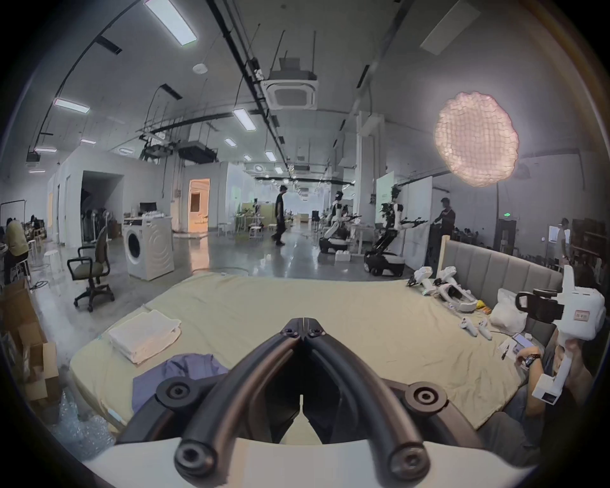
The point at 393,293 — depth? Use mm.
1052 mm
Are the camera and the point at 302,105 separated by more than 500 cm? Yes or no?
no
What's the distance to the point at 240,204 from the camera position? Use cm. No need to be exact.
761 cm
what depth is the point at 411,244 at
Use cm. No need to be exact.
321 cm
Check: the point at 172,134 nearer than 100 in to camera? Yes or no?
no
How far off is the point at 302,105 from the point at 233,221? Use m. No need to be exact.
5.52 m
